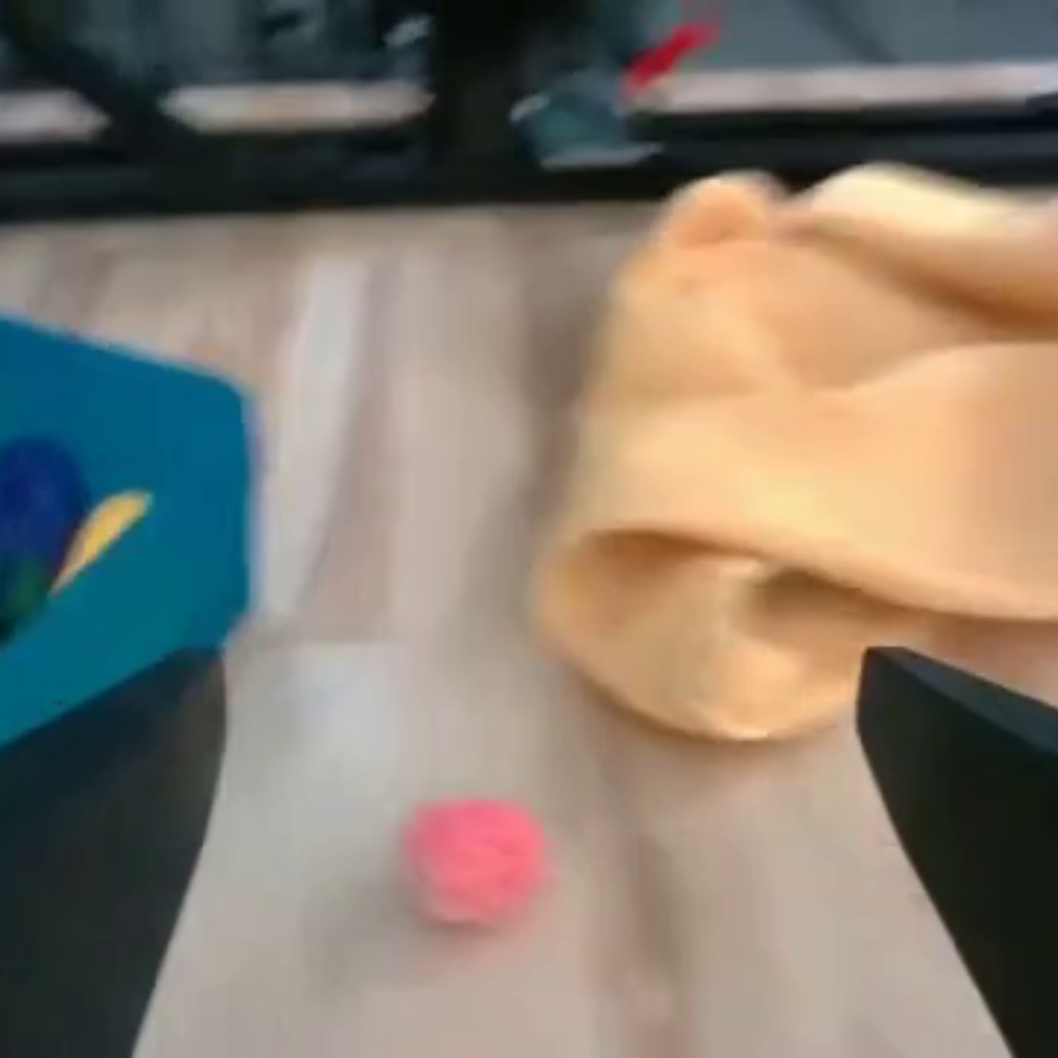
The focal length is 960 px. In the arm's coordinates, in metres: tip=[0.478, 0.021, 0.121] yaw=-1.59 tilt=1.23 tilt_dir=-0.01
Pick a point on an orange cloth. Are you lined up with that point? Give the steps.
Orange cloth: pixel (1015, 486)
Where the gripper would land if lowered straight down: below the image
Offset right in the image ≈ 0.145 m
Offset up in the image ≈ 0.153 m
Image right, in the arm's axes = (cos(yaw), sin(yaw)) = (cos(-1.59), sin(-1.59)) = (-0.019, -1.000)
Image up, in the arm's axes = (-sin(yaw), cos(yaw)) = (1.000, -0.019)
Move = offset right × image right + offset up × image up = 0.145 × (-0.019, -1.000) + 0.153 × (1.000, -0.019) = (0.150, -0.148) m
Goal = tip + move = (0.478, 0.021) + (0.150, -0.148) = (0.628, -0.127) m
Distance to move = √(0.150² + (-0.148)²) = 0.211 m
Lined up (within 0.02 m)? 0.211 ≥ 0.02, so no
